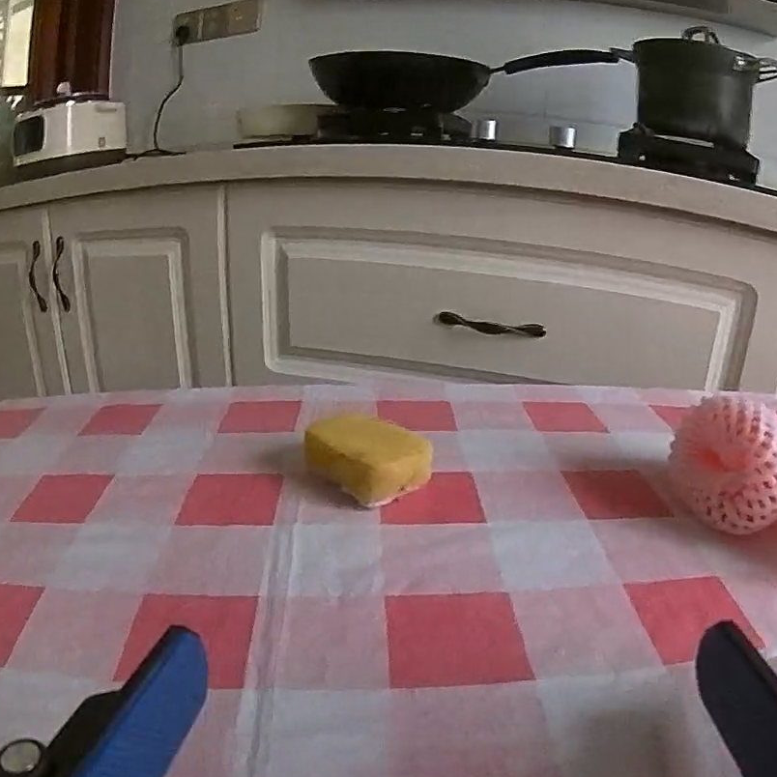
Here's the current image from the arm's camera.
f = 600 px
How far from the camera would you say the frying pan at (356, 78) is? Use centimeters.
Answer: I'd estimate 76.4 cm.
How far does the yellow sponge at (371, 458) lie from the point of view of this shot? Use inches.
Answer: The yellow sponge at (371, 458) sits about 12.5 in away.
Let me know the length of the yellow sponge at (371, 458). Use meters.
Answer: Estimated 0.074 m.
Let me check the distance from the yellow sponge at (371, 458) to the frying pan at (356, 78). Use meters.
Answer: The distance is about 0.744 m.
